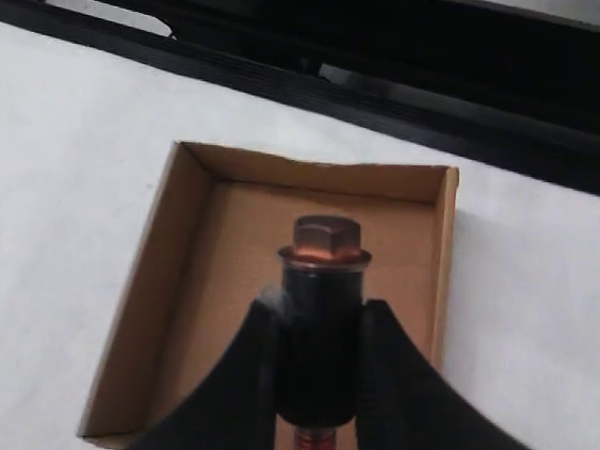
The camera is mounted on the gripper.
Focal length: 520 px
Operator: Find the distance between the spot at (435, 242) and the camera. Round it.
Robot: I'd estimate 11 in.
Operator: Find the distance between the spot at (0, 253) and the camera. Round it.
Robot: I'd estimate 14 in.
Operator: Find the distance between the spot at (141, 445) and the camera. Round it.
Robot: I'd estimate 3 in.
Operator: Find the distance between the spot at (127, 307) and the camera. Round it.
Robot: I'd estimate 10 in.
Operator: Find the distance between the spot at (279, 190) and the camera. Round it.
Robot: I'd estimate 13 in.
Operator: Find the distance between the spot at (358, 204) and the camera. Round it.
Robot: I'd estimate 13 in.
